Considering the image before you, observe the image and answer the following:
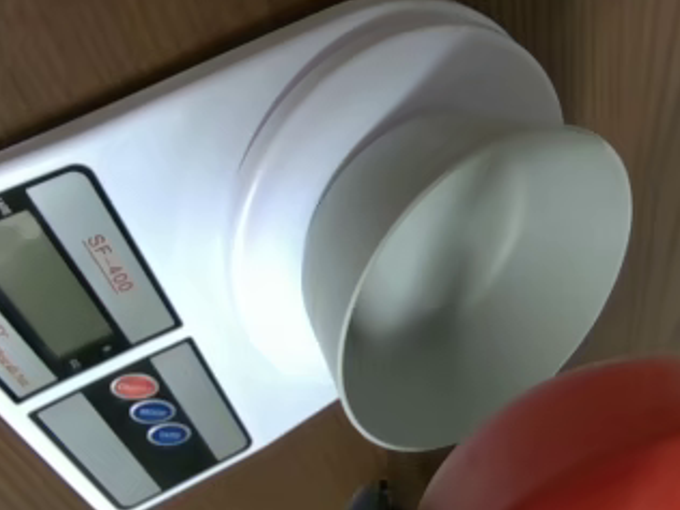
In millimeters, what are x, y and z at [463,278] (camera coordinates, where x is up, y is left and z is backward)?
(-10, -50, -274)

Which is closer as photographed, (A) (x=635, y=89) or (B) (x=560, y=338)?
(B) (x=560, y=338)

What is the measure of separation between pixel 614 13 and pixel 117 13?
212 millimetres

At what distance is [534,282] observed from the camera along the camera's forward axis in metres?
0.264

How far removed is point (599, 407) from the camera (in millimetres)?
77

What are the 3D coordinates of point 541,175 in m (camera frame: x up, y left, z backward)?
(0.028, -0.071, -0.241)

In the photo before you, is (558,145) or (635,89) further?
(635,89)

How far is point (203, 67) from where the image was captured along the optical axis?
208 mm

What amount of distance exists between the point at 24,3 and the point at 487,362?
0.188 m

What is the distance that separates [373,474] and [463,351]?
14.4 cm

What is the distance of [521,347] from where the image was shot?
0.861ft

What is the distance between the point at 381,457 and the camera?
378mm

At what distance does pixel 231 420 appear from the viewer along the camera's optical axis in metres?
0.275

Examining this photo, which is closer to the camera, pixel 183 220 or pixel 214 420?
pixel 183 220

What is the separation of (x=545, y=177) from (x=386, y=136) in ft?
0.208

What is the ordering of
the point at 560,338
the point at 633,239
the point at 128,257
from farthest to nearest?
the point at 633,239 → the point at 560,338 → the point at 128,257

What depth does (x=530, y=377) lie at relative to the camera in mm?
256

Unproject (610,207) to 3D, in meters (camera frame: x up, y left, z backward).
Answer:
(0.016, -0.092, -0.231)

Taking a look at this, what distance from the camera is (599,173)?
22.0 centimetres

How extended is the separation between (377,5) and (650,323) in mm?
352

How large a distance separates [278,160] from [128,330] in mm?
76

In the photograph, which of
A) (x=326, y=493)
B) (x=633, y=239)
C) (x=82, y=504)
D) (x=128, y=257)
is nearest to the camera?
(x=128, y=257)

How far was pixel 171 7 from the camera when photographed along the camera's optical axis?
0.689ft
